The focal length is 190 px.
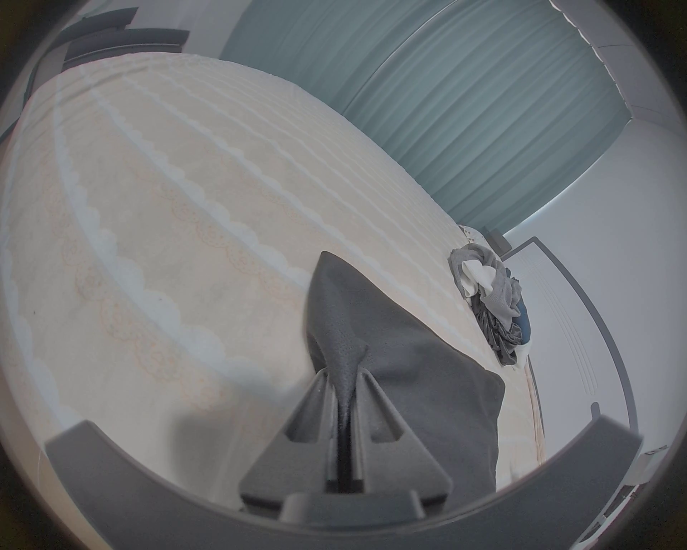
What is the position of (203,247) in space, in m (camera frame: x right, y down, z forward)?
(-0.087, -0.017, 0.099)

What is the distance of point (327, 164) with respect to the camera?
0.288 meters

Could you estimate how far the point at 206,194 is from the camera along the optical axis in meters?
0.119

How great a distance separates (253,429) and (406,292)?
0.656 ft

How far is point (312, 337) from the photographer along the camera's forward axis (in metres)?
0.110

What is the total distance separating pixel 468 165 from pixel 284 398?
5.684 ft

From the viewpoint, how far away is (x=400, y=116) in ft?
3.626

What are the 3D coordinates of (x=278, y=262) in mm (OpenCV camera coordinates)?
(-46, -9, 129)

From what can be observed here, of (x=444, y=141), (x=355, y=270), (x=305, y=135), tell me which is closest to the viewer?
(x=355, y=270)

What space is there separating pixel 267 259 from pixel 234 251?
2.3cm

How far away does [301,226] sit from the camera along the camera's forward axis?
165 millimetres

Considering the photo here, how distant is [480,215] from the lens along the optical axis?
1354 millimetres

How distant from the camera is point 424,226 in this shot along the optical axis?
0.469 meters

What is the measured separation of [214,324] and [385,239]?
0.761 ft

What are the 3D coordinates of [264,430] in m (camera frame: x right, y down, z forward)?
(-0.038, 0.077, 0.071)

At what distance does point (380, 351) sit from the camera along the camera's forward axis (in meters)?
0.130

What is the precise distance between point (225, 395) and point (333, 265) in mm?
113

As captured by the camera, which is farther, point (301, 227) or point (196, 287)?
point (301, 227)

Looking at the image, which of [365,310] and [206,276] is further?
[365,310]

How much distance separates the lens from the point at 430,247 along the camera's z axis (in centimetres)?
39.0

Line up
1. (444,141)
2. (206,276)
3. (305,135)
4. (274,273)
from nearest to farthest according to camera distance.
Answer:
(206,276) → (274,273) → (305,135) → (444,141)

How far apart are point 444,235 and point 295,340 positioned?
0.651m
